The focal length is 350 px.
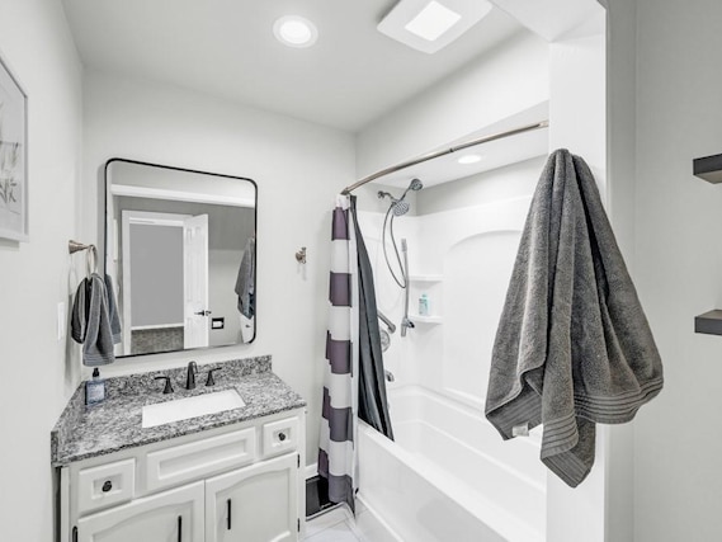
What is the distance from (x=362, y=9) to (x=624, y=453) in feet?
5.83

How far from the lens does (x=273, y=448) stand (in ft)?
5.48

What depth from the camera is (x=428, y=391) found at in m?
2.71

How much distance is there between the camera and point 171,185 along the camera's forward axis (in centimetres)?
191

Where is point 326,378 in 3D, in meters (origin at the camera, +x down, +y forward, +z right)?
(0.74, 2.39, -0.24)

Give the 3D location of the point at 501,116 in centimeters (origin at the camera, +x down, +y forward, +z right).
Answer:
(-68, 157, 62)

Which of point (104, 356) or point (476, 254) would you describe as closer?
point (104, 356)

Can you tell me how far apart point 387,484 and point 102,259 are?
6.26ft

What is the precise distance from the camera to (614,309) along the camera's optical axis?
0.86 metres

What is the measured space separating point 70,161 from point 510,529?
2300mm

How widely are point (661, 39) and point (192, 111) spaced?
2087 millimetres

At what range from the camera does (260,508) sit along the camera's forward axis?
1644 mm

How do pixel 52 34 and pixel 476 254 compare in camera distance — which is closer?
pixel 52 34

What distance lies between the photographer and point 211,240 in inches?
79.8

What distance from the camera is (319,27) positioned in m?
1.50

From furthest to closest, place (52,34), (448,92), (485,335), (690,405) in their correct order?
(485,335) > (448,92) > (52,34) > (690,405)

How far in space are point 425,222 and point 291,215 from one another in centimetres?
107

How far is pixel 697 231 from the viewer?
0.98 metres

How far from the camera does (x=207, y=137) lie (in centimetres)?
203

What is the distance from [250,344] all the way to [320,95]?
5.15 ft

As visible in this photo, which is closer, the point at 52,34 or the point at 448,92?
the point at 52,34

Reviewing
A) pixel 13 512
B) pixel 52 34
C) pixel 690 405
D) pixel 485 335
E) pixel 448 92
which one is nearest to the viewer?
pixel 13 512

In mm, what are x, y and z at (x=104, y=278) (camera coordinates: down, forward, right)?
(39, 1715, -1311)
